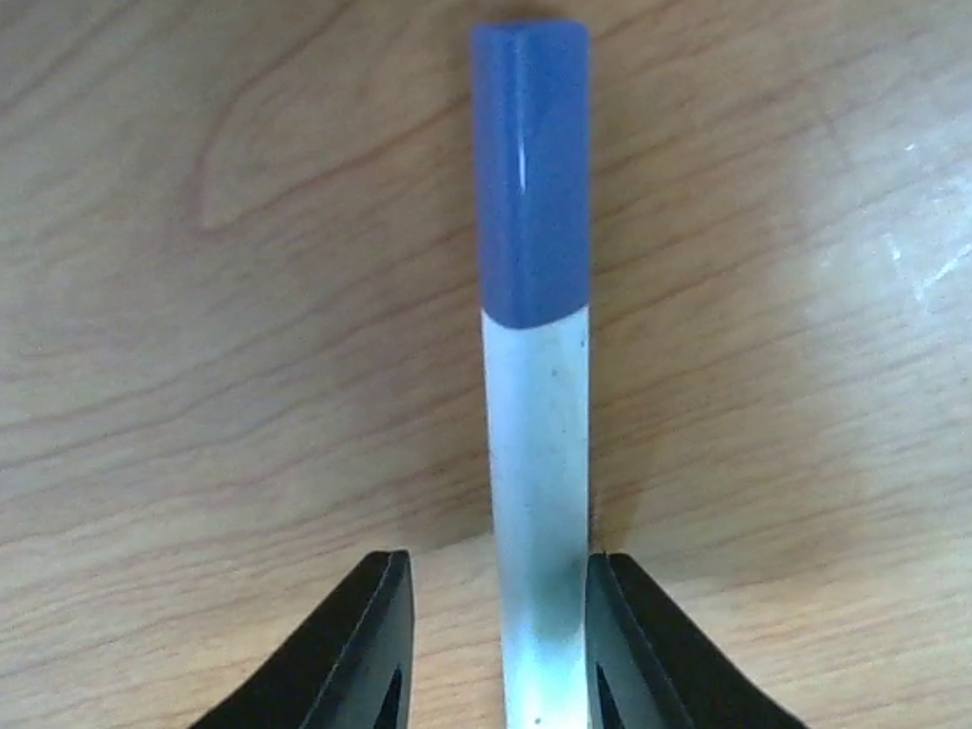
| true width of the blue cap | 1.2 centimetres |
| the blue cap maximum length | 3.1 centimetres |
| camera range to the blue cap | 6.6 centimetres |
